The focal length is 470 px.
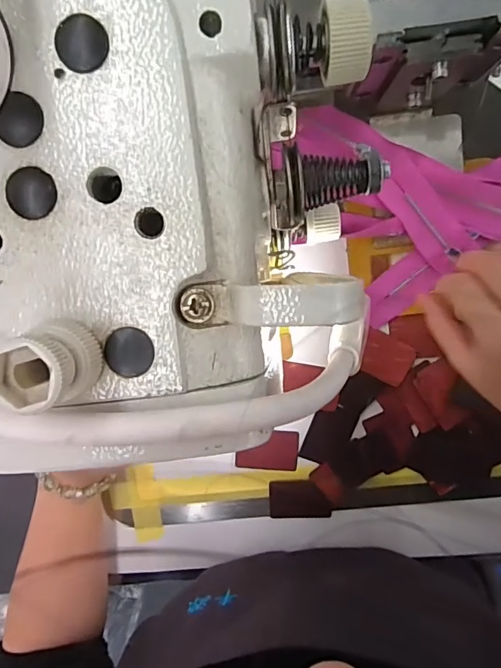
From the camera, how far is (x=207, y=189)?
0.390 ft

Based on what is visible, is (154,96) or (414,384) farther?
(414,384)

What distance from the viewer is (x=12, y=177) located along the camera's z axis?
0.115 metres

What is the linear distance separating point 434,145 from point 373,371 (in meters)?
0.173

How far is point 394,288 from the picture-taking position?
1.194 feet

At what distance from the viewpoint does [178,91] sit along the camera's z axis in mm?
113

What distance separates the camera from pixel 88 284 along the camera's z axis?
0.118m

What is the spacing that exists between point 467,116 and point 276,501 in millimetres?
338

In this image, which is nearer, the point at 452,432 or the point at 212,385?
the point at 212,385

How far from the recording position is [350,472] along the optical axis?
0.391 m

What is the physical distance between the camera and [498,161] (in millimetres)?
345

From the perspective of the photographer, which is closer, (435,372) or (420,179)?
(420,179)

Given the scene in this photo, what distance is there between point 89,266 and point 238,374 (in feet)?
0.155

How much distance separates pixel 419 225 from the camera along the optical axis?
344 millimetres

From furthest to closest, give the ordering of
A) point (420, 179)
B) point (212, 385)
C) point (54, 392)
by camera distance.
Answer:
point (420, 179)
point (212, 385)
point (54, 392)

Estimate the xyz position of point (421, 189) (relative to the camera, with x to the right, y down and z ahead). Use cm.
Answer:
(12.0, -10.2, 33.5)

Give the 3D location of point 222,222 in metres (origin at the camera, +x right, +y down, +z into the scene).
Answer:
(-0.007, -0.029, 0.122)

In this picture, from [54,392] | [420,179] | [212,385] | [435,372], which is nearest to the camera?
[54,392]

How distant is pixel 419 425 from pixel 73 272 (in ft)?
1.087

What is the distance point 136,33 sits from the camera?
0.364 feet

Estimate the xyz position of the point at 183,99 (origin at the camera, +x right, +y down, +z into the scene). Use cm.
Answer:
(-1.6, -5.6, 11.4)

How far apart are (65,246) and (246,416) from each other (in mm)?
62

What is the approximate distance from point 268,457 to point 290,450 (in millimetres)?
19
